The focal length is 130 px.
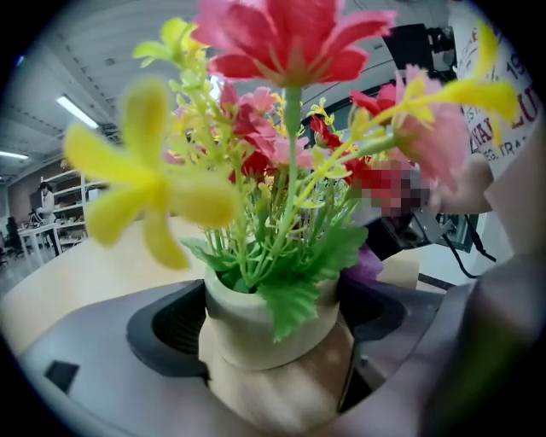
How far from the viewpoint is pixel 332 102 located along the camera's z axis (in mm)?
1865

